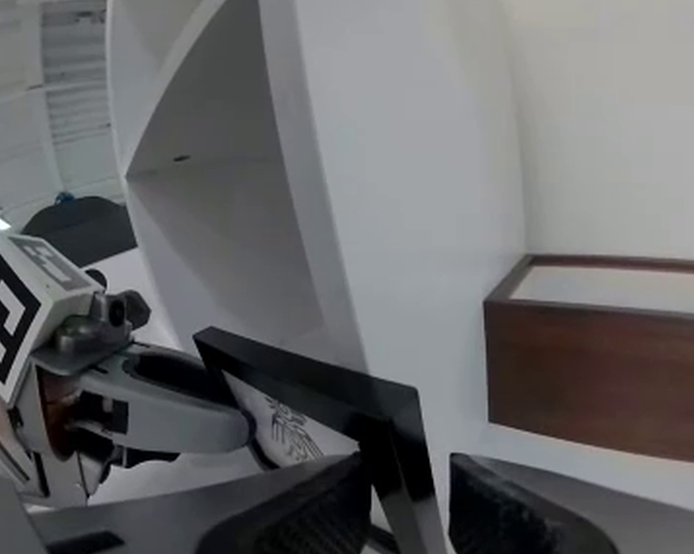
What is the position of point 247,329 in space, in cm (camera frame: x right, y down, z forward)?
(-11.6, 5.9, 33.9)

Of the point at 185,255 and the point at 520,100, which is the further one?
the point at 185,255

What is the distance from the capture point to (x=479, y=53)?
0.509ft

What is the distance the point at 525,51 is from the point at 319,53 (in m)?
0.253

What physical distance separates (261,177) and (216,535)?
0.349 meters

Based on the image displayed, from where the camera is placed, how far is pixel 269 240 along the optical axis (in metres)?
0.362

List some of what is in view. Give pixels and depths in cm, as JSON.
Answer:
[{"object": "white divider panel", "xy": [383, 102], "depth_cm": 9.2}, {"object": "brown wooden box", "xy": [656, 366], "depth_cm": 9.1}]

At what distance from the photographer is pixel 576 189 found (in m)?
0.206

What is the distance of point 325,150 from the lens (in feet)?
0.252

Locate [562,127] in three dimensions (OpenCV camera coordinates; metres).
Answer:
(0.180, -0.139, 0.201)

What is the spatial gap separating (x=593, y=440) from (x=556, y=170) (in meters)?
0.225

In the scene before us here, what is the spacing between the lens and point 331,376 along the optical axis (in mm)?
103

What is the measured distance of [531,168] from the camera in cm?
23.0

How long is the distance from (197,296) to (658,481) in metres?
0.405

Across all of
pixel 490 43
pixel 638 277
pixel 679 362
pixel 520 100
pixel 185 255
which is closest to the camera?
pixel 679 362

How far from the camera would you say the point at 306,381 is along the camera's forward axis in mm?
105

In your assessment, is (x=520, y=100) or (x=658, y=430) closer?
(x=658, y=430)

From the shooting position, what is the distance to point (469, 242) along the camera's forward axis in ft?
0.468
